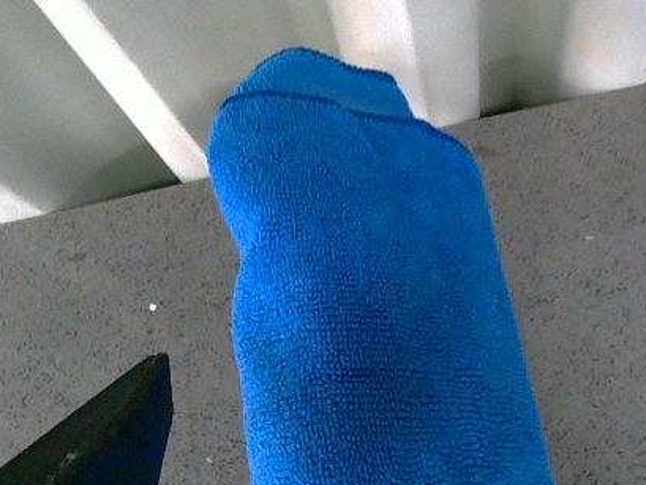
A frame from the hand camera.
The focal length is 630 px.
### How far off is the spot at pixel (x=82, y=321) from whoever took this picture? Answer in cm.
41.3 centimeters, roughly.

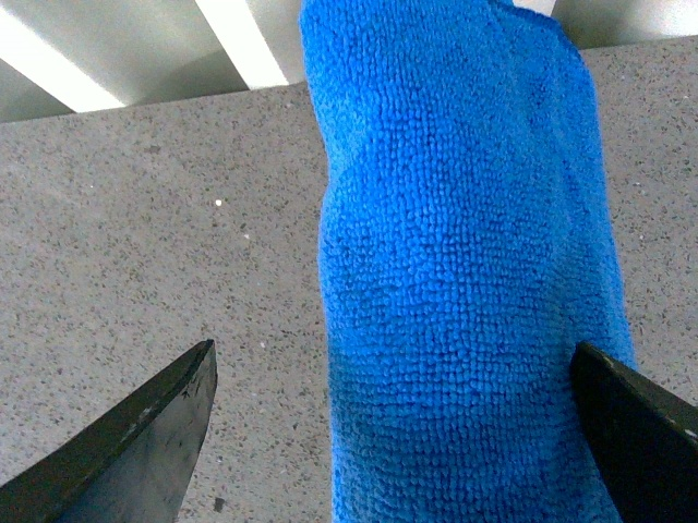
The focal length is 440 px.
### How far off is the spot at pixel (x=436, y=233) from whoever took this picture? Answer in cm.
8.8 centimeters, roughly.

